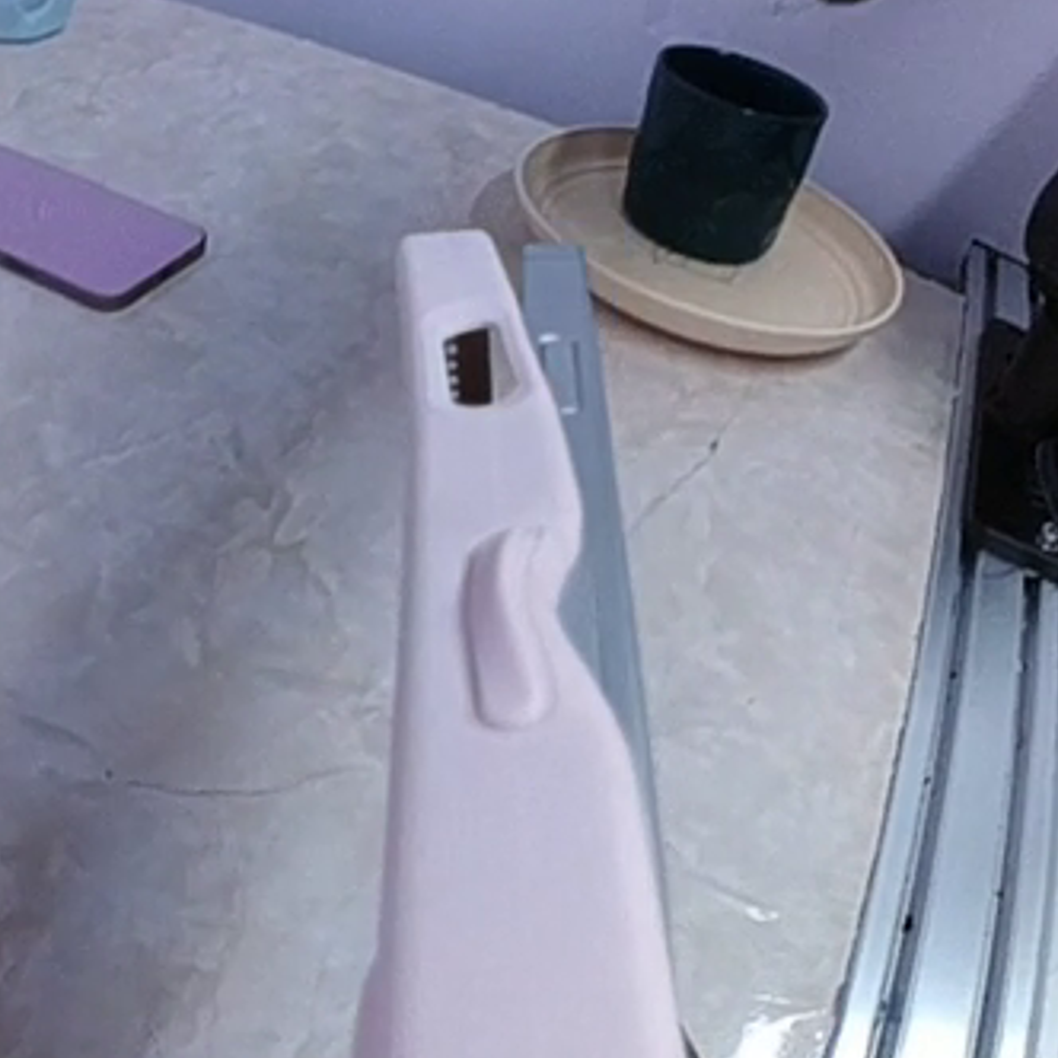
please estimate depth for the dark cup near (734, 129)
A: 499mm
B: 304mm
C: 819mm
A
will need to grip the dark cup near (734, 129), how wide is it
A: 47mm
B: 27mm
C: 145mm
D: 82mm
D
Tell me how far into the scene the purple phone near (46, 224) sits, measured from the camera.
A: 862mm
B: 1647mm
C: 451mm
D: 236mm
C
